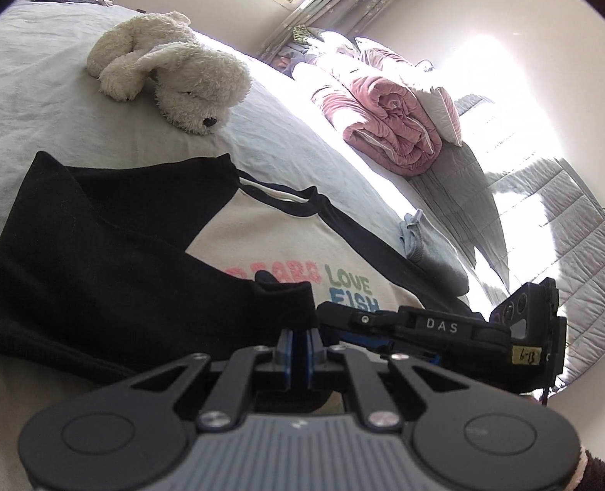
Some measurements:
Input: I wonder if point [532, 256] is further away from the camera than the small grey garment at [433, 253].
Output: Yes
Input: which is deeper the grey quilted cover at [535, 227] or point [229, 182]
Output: The grey quilted cover at [535, 227]
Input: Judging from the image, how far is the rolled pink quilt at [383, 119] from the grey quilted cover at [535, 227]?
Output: 706 millimetres
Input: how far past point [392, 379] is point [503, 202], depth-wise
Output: 854 millimetres
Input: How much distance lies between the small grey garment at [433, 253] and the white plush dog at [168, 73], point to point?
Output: 552 millimetres
